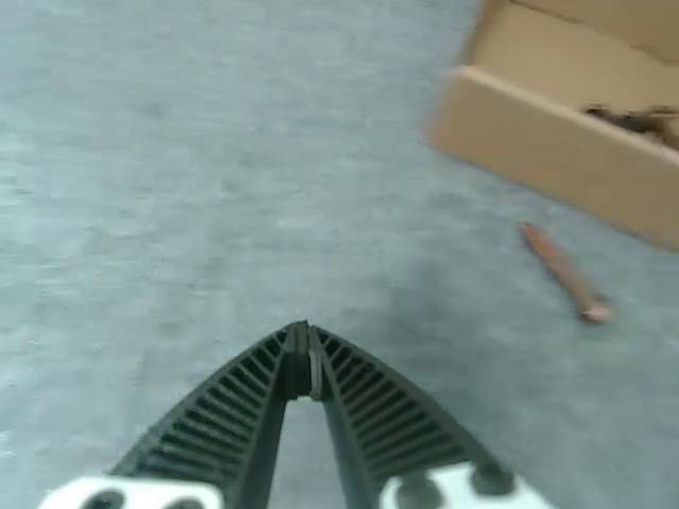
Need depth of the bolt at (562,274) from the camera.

30.0 cm

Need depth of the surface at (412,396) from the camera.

9.3 cm

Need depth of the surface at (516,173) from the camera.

32.2 cm

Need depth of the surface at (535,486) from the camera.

25.1 cm

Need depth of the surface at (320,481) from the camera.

23.9 cm

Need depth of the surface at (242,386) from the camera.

10.0 cm

